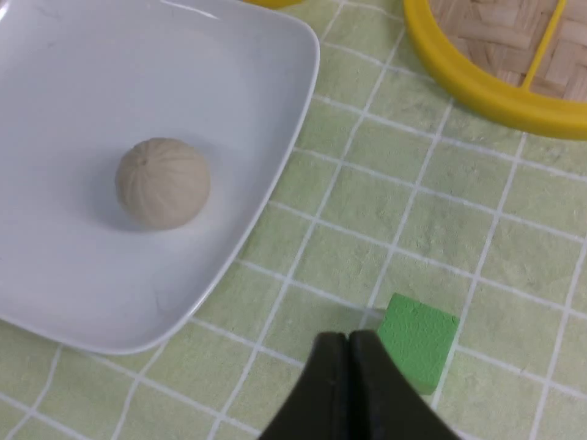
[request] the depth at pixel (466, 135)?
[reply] about 33.7 centimeters
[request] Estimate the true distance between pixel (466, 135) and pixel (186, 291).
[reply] about 19.1 centimeters
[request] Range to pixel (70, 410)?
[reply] about 29.9 centimeters
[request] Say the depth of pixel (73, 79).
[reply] about 38.9 centimeters
